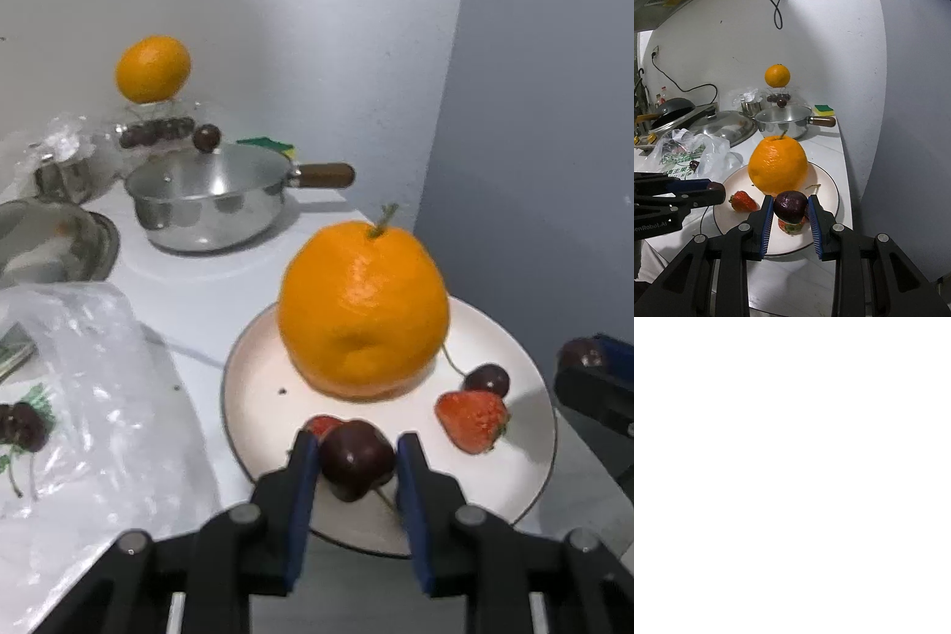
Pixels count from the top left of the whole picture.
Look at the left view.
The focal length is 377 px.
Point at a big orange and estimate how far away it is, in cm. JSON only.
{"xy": [364, 313], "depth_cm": 16.8}
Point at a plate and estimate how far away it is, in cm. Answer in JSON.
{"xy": [259, 377], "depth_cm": 21.3}
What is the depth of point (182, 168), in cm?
30.8
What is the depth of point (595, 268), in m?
0.333
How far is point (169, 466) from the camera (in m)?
0.150
